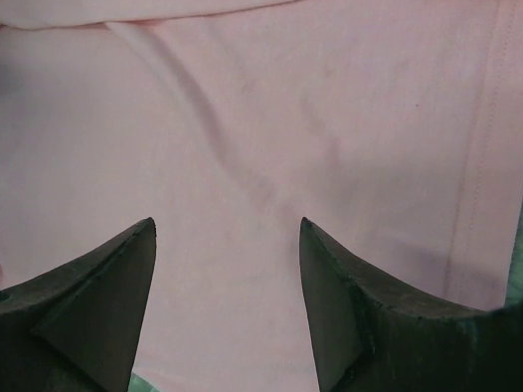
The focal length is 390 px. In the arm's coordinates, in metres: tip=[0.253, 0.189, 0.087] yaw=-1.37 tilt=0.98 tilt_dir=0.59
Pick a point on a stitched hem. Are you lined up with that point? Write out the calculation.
Stitched hem: pixel (490, 144)
Where the gripper would land if it went straight down: (301, 215)
Offset right in the picture ≈ 0.089 m
Offset up in the picture ≈ 0.035 m
Picture right, in the arm's axes = (cos(yaw), sin(yaw)) = (cos(-1.37), sin(-1.37)) = (0.199, -0.980)
Picture up, in the arm's axes = (-sin(yaw), cos(yaw)) = (0.980, 0.199)
Move = offset right * picture right + offset up * picture up = 0.089 * (0.199, -0.980) + 0.035 * (0.980, 0.199) = (0.052, -0.080) m
Target = tip + move = (0.253, 0.189) + (0.052, -0.080) = (0.305, 0.109) m
Length of the move = sqrt(0.052^2 + (-0.080)^2) = 0.095 m
Lined up (within 0.02 m)? 0.095 >= 0.02, so no
